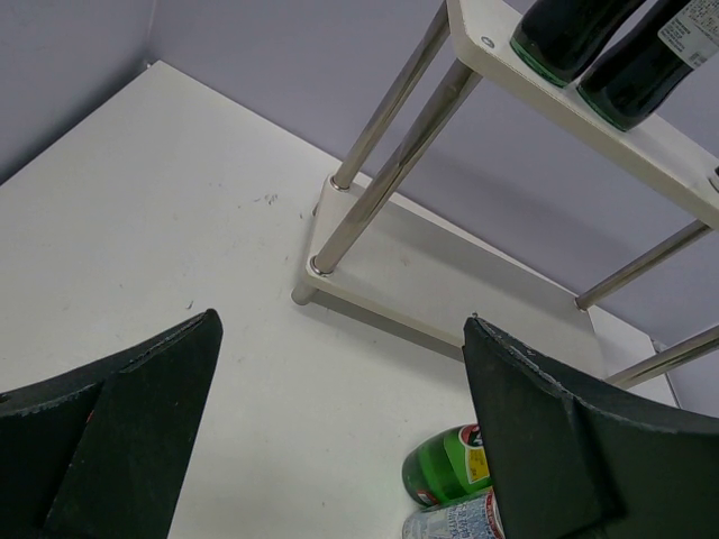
Distance of the surface at [126, 241] from the lens?
(A) 481 mm
(B) 1379 mm
(C) 284 mm
(D) 814 mm
A

Distance of the surface at [504, 284] from the lens?
(A) 973 mm
(B) 672 mm
B

Distance of the surface at [488, 194] from the lens?
(A) 199 mm
(B) 774 mm
(C) 1527 mm
(D) 392 mm
B

